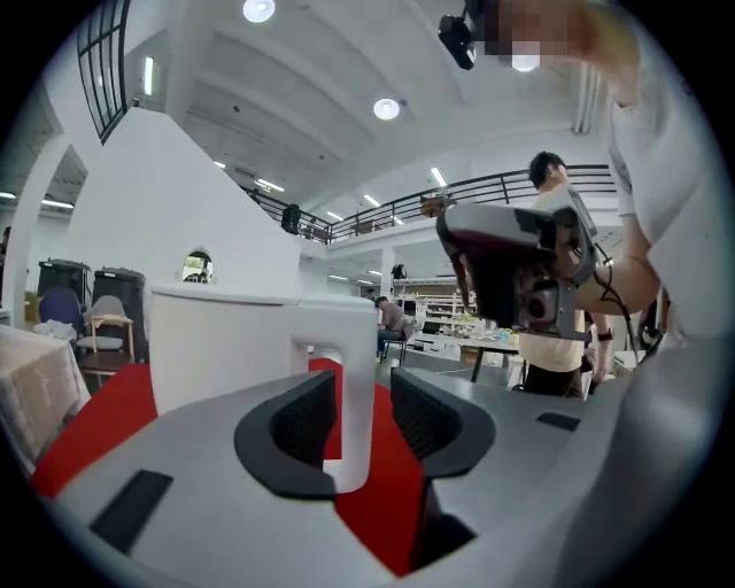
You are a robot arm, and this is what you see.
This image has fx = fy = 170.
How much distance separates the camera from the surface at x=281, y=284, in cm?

approx. 283.3 centimetres

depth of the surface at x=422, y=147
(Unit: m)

approx. 3.574 metres

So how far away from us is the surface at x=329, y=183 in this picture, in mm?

approx. 4981 millimetres

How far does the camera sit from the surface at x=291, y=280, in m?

approx. 2.987 metres

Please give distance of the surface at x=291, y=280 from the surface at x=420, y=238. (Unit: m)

approx. 2.786 metres

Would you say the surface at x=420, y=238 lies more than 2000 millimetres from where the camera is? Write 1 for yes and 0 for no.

1

